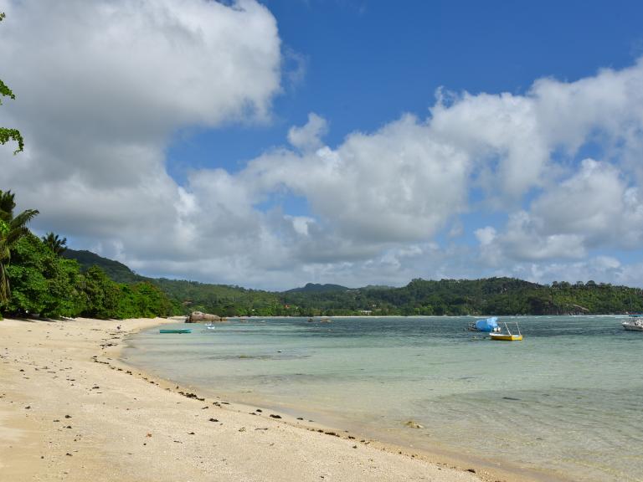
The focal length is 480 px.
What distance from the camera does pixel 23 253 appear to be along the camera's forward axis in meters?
66.8

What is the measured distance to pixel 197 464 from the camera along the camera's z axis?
34.0 feet

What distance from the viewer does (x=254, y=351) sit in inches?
2154

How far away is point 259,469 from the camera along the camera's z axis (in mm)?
10498

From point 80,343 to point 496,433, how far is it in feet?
147

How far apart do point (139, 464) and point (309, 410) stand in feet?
37.0

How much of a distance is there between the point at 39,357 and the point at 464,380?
1062 inches

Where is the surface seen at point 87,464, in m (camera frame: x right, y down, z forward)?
(-4.70, 4.48, 9.62)

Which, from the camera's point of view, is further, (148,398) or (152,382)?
(152,382)

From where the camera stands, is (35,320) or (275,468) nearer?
(275,468)

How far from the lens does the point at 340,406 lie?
2150 centimetres

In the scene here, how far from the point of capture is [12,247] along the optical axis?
6240 cm

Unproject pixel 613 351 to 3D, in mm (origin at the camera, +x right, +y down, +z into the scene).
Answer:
(35043, 13319, 57657)

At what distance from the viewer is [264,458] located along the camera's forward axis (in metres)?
11.4

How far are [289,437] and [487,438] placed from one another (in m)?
6.73

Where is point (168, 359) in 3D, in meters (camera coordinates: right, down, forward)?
(-13.48, 10.45, 42.29)

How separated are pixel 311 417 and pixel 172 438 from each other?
24.8 feet

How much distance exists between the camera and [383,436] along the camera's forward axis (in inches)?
630

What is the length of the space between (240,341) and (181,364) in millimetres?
35741

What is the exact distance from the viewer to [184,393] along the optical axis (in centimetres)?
2210

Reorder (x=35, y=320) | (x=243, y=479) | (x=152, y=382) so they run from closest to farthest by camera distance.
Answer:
(x=243, y=479), (x=152, y=382), (x=35, y=320)

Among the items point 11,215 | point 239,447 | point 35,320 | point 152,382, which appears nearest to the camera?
point 239,447

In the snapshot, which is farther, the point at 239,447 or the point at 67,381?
the point at 67,381
